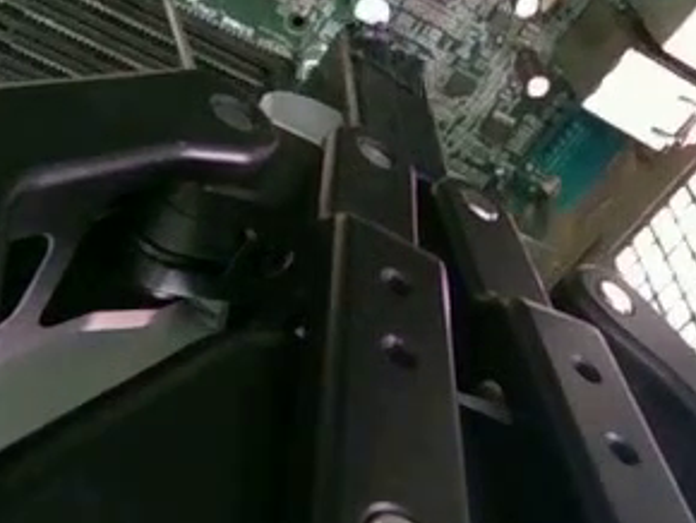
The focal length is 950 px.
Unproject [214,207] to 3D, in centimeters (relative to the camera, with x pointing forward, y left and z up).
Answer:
(10.8, 1.5, 0.6)

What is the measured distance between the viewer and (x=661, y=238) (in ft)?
0.696

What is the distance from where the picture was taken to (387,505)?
0.229 feet

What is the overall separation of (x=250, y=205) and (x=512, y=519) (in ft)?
0.149

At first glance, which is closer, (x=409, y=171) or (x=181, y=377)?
(x=181, y=377)

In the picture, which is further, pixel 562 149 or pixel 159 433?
pixel 562 149

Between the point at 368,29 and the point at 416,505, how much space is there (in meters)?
0.169

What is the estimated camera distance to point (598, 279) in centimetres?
12.5

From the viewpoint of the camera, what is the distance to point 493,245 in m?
0.119

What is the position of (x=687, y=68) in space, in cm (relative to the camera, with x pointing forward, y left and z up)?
(20.5, -7.3, 4.2)

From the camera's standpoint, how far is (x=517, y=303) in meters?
0.104

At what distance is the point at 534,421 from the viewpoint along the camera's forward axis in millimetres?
91

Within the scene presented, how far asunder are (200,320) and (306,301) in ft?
0.074

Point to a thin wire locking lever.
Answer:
(169, 8)

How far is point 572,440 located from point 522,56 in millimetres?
157

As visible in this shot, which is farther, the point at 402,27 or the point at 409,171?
the point at 402,27

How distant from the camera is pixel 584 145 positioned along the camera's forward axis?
239mm

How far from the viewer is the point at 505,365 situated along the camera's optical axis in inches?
3.89
